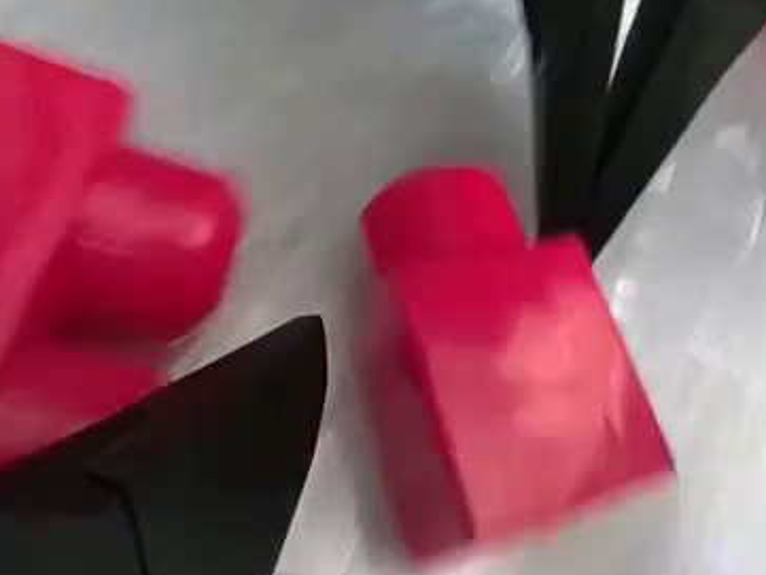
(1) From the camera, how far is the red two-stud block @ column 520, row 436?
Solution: 0.088 meters
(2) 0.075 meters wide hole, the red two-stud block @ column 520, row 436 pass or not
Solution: yes
